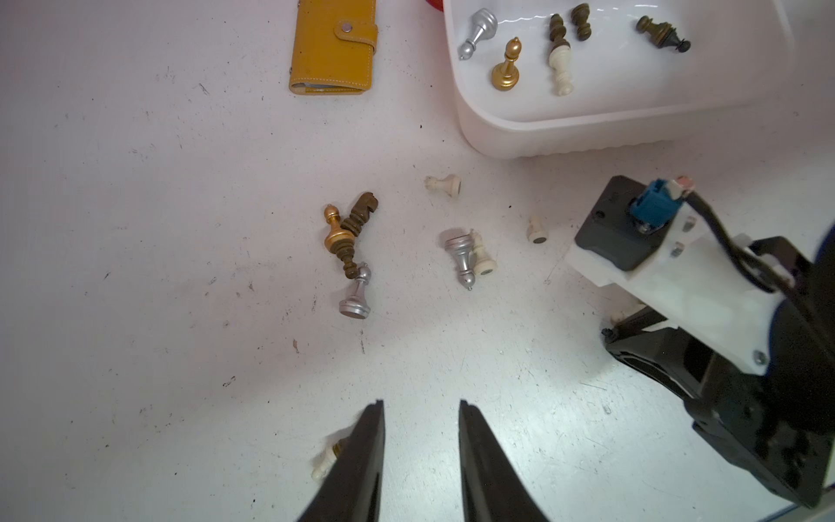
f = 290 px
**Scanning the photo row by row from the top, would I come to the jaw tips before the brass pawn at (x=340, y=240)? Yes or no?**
no

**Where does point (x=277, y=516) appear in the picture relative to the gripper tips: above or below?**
below

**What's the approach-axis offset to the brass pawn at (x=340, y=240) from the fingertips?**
15.6 centimetres

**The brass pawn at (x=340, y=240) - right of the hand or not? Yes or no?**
no

